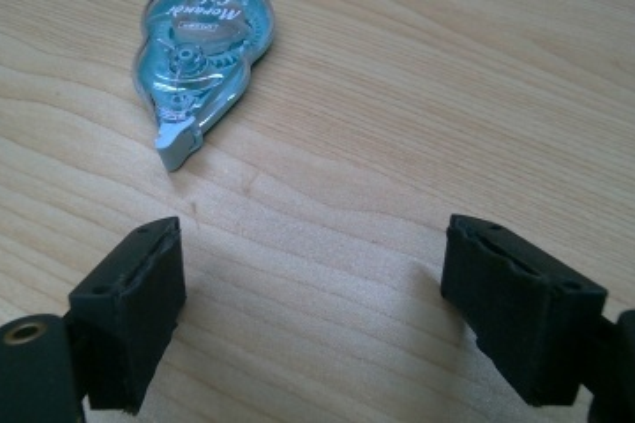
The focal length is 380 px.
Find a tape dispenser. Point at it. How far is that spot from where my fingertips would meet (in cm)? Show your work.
Where the fingertips would meet: at (309, 240), depth ~ 11.2 cm
Tape dispenser: at (200, 46), depth ~ 13.4 cm
Ahead = object depth - fingertip depth = 13.4 - 11.2 = 2.2 cm
Right of the fingertips ~ -3.7 cm
Down from the fingertips ~ -6.7 cm
Distance = sqrt(ahead**2 + right**2 + down**2) = sqrt(2.2**2 + (-3.7)**2 + (-6.7)**2) = 8.0 cm
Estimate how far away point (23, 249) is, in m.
0.11
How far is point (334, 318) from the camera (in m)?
0.10
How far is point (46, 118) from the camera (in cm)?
13.7
